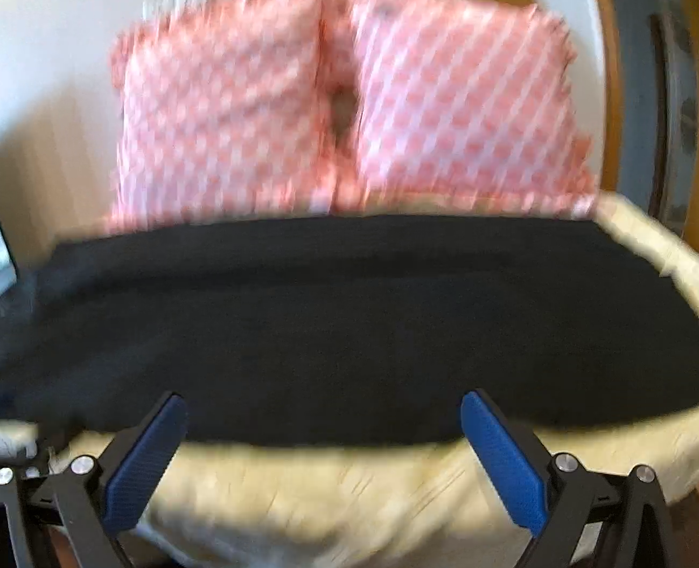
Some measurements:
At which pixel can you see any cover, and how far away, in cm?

(327, 506), 12.7 cm

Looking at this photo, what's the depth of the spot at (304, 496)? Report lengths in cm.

13.2 cm

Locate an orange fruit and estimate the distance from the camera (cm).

no orange fruit in this image

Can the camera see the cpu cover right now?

no

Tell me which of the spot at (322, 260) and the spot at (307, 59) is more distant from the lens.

the spot at (307, 59)

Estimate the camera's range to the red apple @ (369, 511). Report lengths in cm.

not in frame

